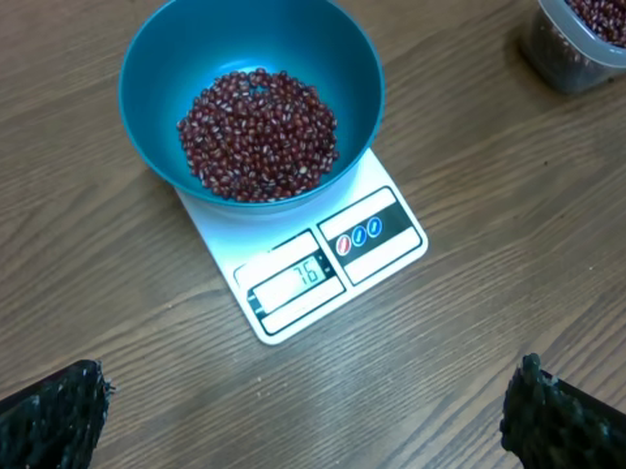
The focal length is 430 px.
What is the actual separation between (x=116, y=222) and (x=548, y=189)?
1.209 feet

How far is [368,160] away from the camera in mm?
344

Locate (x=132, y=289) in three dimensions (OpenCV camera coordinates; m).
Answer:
(-0.139, 0.043, 0.326)

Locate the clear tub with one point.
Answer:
(553, 65)

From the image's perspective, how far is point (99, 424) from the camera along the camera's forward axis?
3.73 inches

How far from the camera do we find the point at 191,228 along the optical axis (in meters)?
0.342

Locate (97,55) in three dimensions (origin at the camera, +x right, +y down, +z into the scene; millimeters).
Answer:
(-198, -165, 386)

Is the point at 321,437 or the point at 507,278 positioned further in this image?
the point at 507,278

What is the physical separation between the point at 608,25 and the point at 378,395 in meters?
0.375

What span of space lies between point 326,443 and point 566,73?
36.6 centimetres

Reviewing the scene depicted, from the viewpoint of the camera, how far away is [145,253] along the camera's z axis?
0.334m

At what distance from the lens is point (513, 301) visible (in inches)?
13.40

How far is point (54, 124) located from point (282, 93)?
0.203 meters

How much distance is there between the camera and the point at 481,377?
0.322m

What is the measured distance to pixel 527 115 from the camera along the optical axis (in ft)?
1.287

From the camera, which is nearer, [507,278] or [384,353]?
[384,353]

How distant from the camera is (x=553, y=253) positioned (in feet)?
1.163

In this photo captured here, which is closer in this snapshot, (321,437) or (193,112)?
(321,437)
